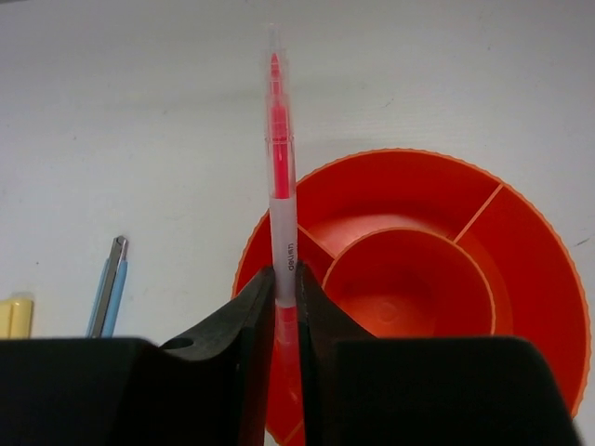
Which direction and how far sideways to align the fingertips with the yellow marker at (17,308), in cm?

left: 20.8

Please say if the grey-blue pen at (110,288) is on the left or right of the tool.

left

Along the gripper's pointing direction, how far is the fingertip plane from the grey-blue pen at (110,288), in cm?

6.0

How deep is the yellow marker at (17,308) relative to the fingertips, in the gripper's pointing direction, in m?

0.048

